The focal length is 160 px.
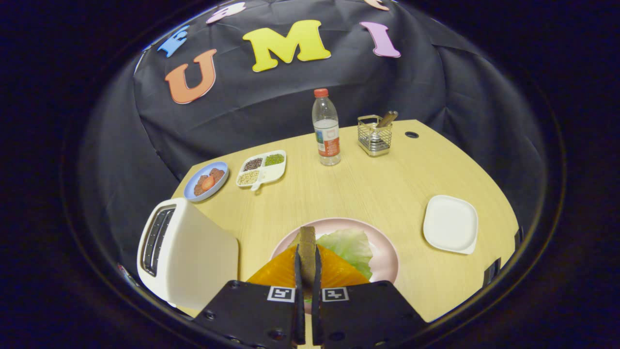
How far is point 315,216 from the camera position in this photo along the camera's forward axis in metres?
0.32

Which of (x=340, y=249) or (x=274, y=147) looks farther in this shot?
(x=274, y=147)

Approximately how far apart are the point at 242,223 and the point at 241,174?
0.671 feet

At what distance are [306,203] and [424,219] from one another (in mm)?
266

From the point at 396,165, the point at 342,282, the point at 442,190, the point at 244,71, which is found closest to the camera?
the point at 342,282

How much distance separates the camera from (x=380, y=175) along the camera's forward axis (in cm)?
39.0

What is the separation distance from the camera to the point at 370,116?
458mm

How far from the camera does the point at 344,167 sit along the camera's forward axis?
0.44 metres

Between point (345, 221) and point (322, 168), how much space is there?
8.89 inches

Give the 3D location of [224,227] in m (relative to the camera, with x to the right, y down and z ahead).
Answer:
(-0.223, 0.141, 0.323)

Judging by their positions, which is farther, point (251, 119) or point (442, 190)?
point (251, 119)

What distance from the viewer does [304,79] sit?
0.56 metres

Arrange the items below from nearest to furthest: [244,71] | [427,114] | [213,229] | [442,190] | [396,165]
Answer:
[213,229], [442,190], [396,165], [244,71], [427,114]

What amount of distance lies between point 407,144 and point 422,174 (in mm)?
178

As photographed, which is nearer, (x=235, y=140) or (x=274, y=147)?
(x=274, y=147)

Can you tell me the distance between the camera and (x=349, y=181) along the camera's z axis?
394 millimetres

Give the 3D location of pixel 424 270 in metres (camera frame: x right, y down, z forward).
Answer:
(0.195, 0.189, 0.172)

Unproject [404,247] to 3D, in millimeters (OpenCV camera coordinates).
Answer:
(165, 148, 223)

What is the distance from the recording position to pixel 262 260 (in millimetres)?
248

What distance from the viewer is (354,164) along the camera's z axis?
445 mm

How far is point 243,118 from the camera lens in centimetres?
62.8

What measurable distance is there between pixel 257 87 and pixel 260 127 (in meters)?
0.23

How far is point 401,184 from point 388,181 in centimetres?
3.5
